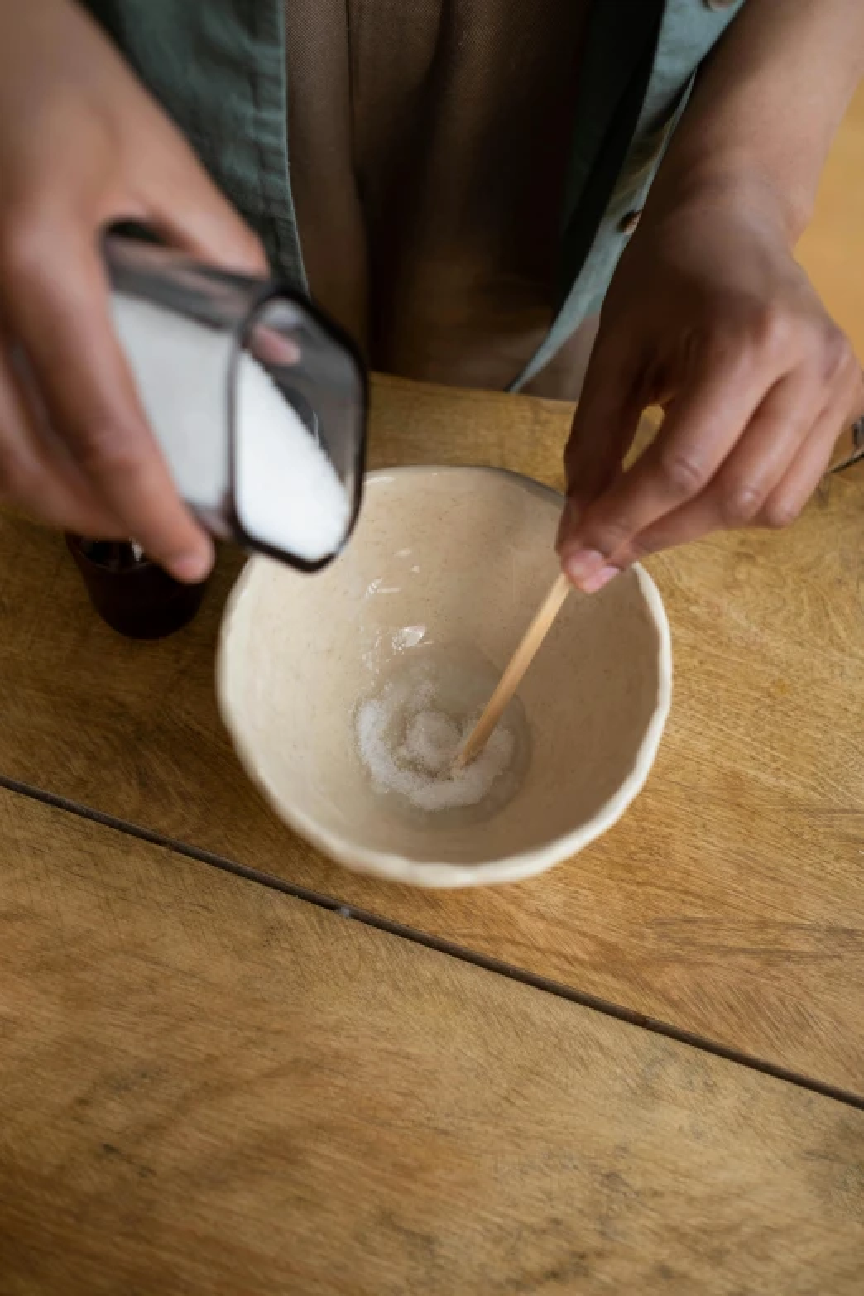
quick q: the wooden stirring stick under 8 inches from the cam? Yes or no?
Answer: No.
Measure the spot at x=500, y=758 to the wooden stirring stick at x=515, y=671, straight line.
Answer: Approximately 1.7 inches.
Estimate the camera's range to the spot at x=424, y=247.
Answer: Approximately 18.9 inches.
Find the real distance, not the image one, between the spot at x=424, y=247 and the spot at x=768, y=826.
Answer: Approximately 9.4 inches.
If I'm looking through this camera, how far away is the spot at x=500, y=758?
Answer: Approximately 16.8 inches.
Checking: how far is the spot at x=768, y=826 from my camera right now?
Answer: Approximately 15.9 inches.
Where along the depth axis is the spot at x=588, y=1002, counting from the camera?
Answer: Approximately 14.9 inches.
